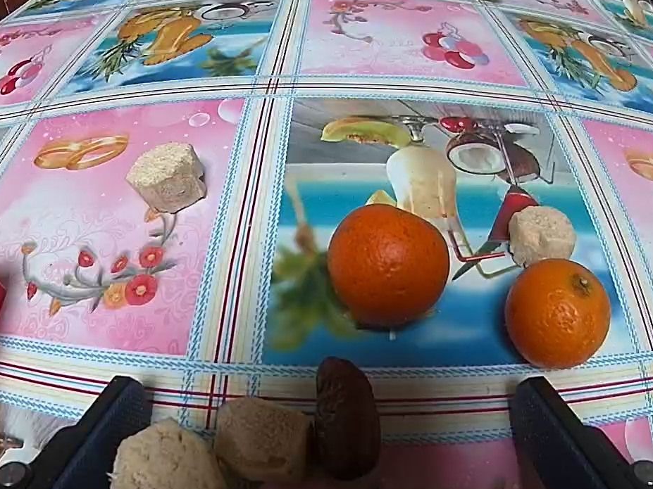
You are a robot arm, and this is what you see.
Q1. When passing the dark brown date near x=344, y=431 over to the pale meatball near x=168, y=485, does the object travel leftward in the photo?
A1. Yes

Q2. If the camera image is displayed rotated a half-turn, which side, left or right, would the dark brown date be on relative to the pale meatball?
A2. Left

